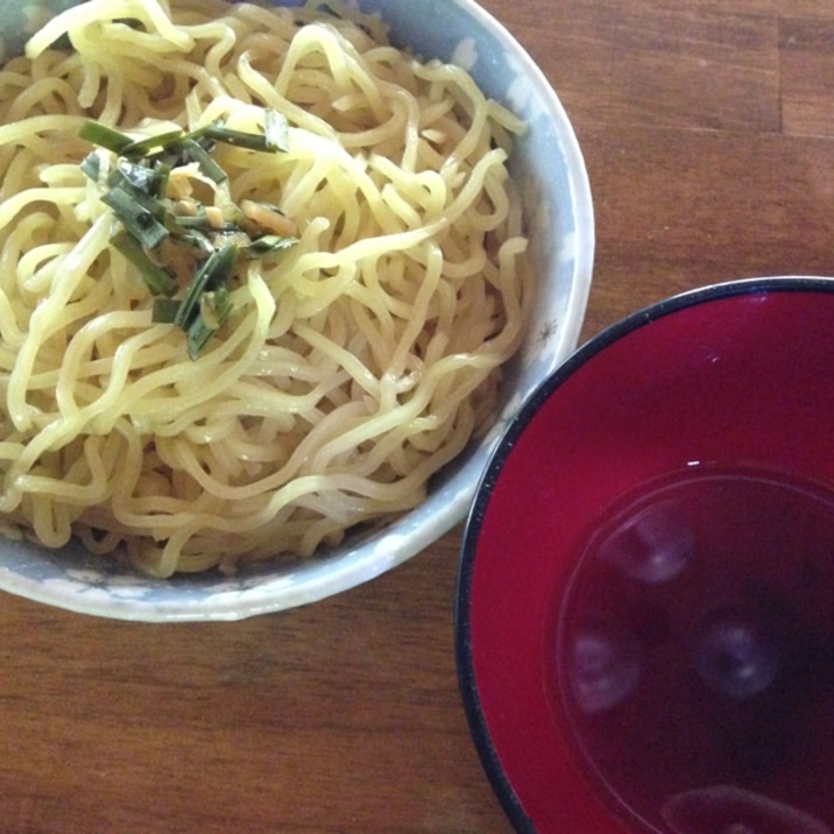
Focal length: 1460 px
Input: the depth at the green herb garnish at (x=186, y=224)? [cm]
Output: Approximately 38.1 cm
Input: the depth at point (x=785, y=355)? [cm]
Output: Approximately 39.6 cm
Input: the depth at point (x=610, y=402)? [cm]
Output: Approximately 39.5 cm
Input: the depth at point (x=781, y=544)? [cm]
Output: Approximately 43.4 cm
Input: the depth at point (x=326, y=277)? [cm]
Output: Approximately 40.3 cm
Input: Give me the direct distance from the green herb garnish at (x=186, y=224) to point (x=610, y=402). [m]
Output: Approximately 0.123 m
